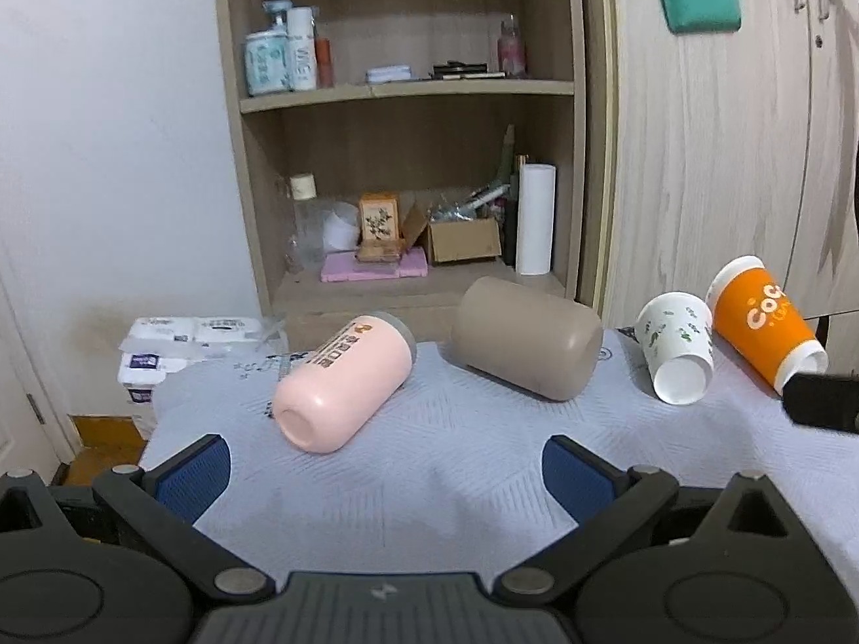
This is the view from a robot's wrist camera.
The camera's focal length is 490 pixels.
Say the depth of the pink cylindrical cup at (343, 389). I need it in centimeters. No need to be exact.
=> Around 32 cm.
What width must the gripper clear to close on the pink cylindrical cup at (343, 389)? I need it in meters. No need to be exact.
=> Around 0.06 m.
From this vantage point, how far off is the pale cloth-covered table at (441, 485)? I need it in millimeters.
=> Around 298 mm.
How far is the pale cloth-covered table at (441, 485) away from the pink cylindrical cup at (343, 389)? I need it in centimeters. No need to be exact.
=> Around 9 cm.
